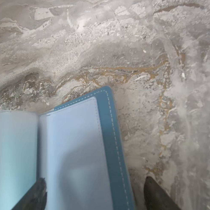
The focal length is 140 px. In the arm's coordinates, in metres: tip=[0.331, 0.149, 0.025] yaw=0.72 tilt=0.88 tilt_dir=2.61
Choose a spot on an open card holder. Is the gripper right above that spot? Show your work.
Open card holder: pixel (76, 138)
Spot straight below the gripper: (92, 185)
Error right in the image ≈ -0.013 m
Error up in the image ≈ 0.030 m
Image right, in the arm's axes = (cos(yaw), sin(yaw)) = (cos(0.72), sin(0.72)) = (0.752, 0.659)
Image up, in the arm's axes = (-sin(yaw), cos(yaw)) = (-0.659, 0.752)
Move = error right × image right + error up × image up = -0.013 × (0.752, 0.659) + 0.030 × (-0.659, 0.752) = (-0.030, 0.014) m
Goal = tip + move = (0.331, 0.149) + (-0.030, 0.014) = (0.301, 0.163) m
Length of the move = √((-0.030)² + 0.014²) = 0.033 m
Lined up (within 0.02 m)? 0.033 ≥ 0.02, so no
